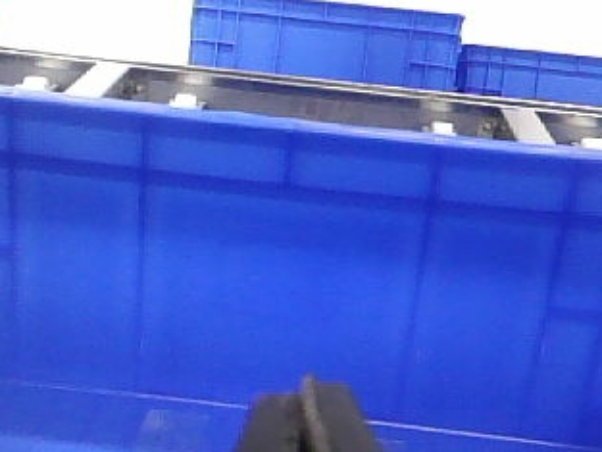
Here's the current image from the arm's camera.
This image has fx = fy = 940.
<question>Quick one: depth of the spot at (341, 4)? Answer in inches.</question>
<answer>58.6 inches.</answer>
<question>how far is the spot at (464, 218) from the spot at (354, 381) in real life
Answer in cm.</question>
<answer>10.5 centimeters.</answer>
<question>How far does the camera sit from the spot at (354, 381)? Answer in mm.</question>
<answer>493 millimeters.</answer>
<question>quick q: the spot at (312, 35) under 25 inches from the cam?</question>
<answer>No.</answer>
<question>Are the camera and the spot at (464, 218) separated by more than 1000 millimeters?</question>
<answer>No.</answer>
